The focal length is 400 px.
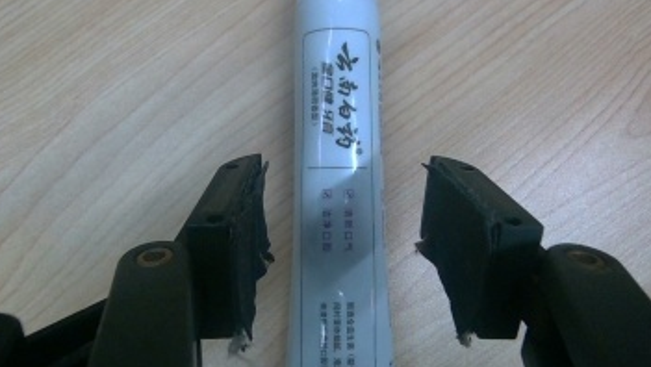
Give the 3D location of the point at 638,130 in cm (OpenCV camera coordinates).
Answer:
(11.9, -2.0, 15.8)

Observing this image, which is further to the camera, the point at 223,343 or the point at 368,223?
the point at 223,343

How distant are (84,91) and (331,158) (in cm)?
10.6

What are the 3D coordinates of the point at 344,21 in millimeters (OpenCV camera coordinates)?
(6, -52, 129)

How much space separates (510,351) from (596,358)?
0.355 ft

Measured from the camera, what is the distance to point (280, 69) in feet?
0.515

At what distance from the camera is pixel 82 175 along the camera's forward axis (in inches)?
5.99

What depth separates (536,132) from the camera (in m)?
0.157

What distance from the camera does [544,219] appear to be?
15.4 cm

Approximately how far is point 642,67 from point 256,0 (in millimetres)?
153

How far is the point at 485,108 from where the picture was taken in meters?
0.157

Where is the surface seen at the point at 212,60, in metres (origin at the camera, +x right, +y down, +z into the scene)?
(-0.045, -0.049, 0.157)

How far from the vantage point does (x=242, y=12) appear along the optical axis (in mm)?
159

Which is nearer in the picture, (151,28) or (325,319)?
(325,319)

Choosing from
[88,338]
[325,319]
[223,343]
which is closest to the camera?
[88,338]

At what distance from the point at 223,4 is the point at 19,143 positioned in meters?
0.098

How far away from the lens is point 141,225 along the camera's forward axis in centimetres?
15.1

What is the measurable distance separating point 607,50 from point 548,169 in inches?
2.10

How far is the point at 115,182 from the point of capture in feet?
0.499

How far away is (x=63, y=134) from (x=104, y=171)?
0.023 metres

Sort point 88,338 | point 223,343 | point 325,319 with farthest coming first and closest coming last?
point 223,343 > point 325,319 > point 88,338

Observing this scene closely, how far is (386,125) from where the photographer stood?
0.156 meters
